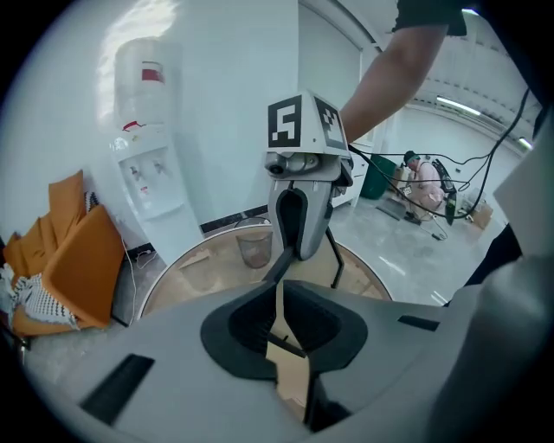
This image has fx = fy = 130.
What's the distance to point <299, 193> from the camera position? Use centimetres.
Looks like 16.0 cm.
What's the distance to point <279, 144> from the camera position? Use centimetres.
Looks like 13.7 cm.
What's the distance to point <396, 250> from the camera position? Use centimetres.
Looks like 104.2 cm.
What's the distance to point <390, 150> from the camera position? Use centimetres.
Looks like 291.4 cm.
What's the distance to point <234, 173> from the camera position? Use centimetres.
Looks like 101.3 cm.
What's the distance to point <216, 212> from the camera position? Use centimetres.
Looks like 108.1 cm.
